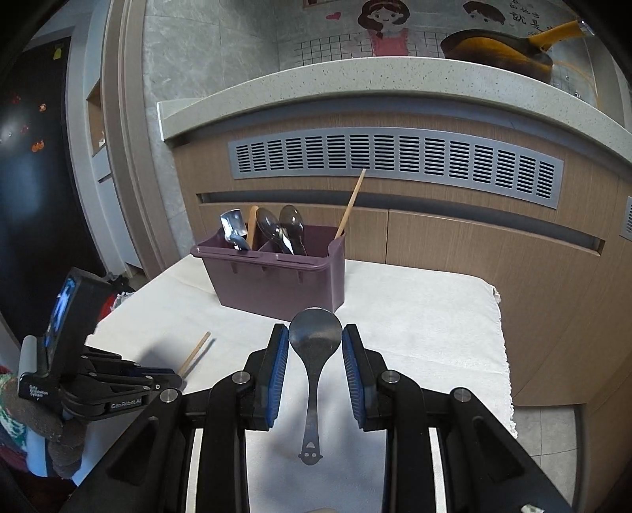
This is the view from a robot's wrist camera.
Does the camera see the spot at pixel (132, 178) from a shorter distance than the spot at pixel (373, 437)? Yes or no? No
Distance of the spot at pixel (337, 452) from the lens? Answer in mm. 162
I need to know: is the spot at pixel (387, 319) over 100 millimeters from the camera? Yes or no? Yes
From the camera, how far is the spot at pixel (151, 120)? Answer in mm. 392
